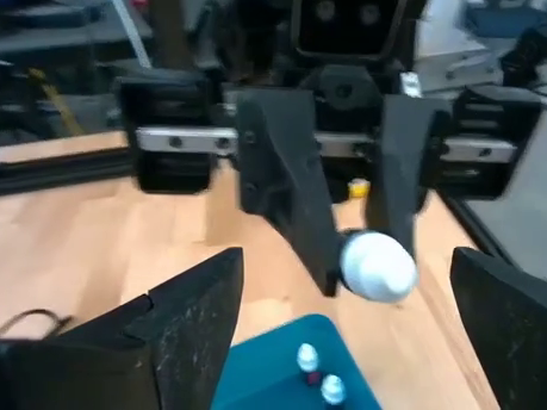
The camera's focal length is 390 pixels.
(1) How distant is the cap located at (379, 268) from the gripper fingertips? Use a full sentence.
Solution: The gap between the jaw tips and the cap located at (379, 268) is about 0.012 metres.
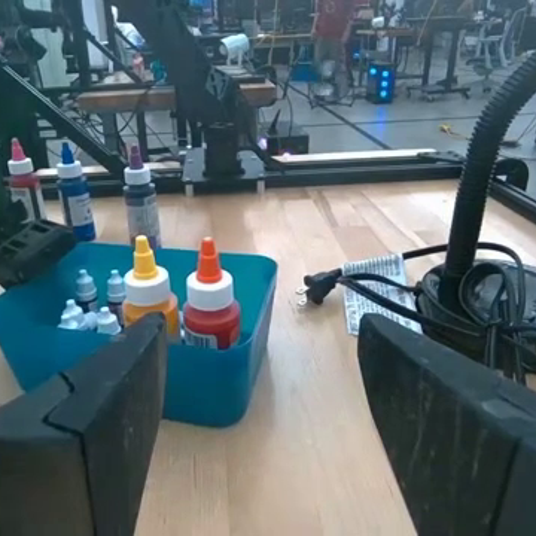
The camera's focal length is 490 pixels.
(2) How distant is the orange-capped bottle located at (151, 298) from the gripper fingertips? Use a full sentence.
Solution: The gap between the jaw tips and the orange-capped bottle located at (151, 298) is about 0.179 metres.
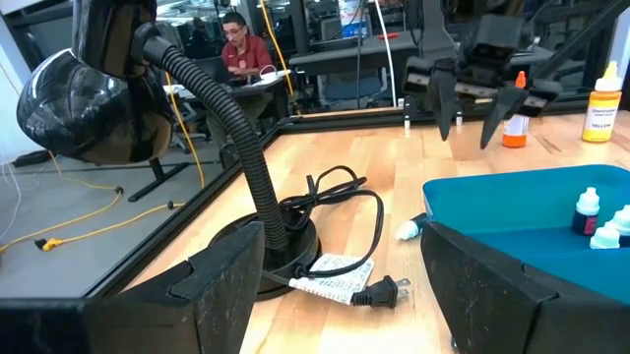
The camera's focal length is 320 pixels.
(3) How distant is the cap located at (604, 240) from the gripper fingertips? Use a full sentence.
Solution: The gap between the jaw tips and the cap located at (604, 240) is about 0.278 metres.
